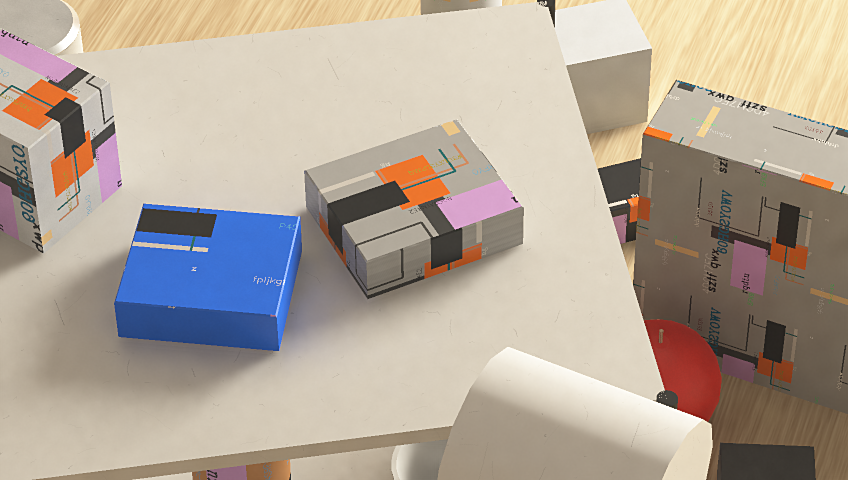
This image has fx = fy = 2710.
How wide does the box near (413, 208) measure?
0.10m
What is the depth value of the box near (413, 208)?
1.39m
